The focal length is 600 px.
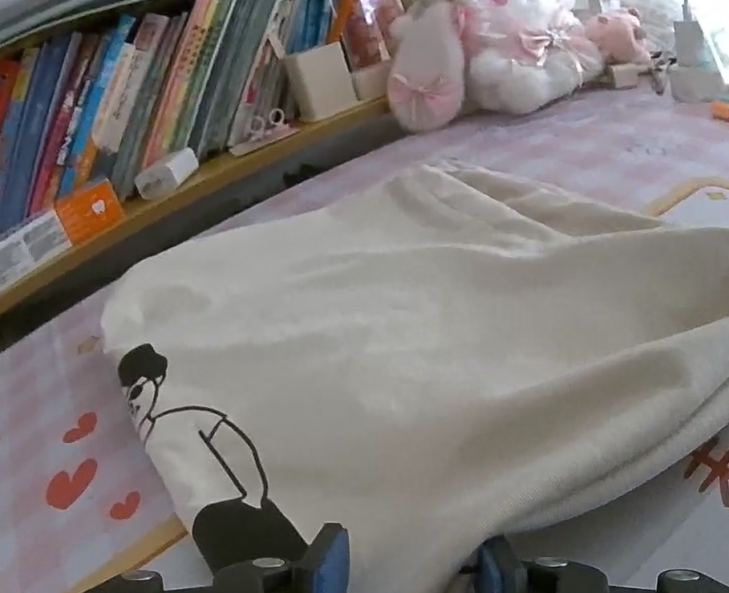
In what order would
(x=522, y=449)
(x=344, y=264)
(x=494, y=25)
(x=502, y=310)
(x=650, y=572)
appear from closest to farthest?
1. (x=650, y=572)
2. (x=522, y=449)
3. (x=502, y=310)
4. (x=344, y=264)
5. (x=494, y=25)

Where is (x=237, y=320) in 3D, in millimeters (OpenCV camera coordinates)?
(-65, 11, 298)

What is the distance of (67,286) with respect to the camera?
1.658ft

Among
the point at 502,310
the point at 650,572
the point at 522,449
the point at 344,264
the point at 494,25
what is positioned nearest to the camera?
the point at 650,572

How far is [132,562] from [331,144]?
0.47m

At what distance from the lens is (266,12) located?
1.863ft

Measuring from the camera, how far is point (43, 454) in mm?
285

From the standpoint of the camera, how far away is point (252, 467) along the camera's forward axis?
0.692 feet

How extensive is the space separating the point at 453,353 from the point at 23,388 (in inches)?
12.37

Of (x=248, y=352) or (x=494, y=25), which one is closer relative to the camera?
(x=248, y=352)

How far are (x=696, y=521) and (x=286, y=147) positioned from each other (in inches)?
19.25

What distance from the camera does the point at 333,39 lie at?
567mm

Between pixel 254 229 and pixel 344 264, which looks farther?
pixel 254 229

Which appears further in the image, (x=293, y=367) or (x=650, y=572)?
(x=293, y=367)

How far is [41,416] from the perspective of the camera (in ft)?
1.06

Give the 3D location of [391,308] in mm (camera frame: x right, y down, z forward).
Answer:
(12, 5, 253)

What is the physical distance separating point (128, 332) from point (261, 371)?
0.357 ft

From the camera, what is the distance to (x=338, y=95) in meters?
0.58

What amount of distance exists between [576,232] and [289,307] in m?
0.15

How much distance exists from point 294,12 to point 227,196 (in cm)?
21.5

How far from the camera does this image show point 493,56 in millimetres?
524

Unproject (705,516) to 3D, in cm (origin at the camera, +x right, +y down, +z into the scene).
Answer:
(10.2, 6.3, 14.7)

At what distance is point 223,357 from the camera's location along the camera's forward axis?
10.65 inches
